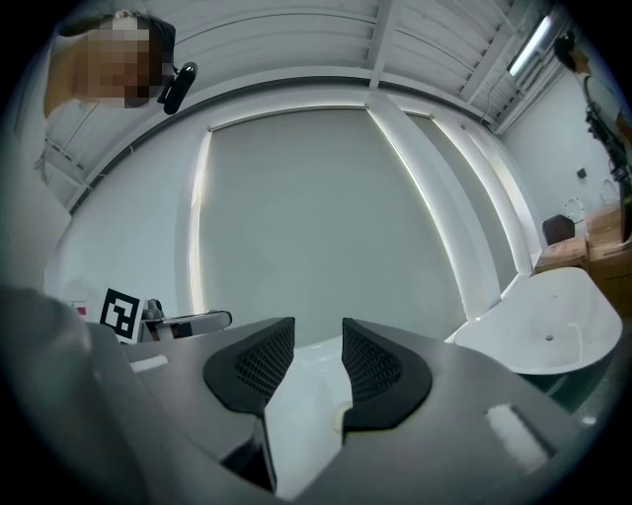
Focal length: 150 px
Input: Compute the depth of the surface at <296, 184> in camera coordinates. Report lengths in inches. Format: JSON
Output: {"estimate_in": 34.0}
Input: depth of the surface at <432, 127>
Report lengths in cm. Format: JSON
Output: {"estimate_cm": 122.8}
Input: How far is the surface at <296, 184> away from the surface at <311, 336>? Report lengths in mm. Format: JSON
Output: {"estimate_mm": 839}
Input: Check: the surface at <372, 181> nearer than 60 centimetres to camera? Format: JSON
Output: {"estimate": false}
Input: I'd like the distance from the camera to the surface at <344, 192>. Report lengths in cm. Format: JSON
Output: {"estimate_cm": 87.2}
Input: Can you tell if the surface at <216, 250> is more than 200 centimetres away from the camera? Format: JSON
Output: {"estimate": false}
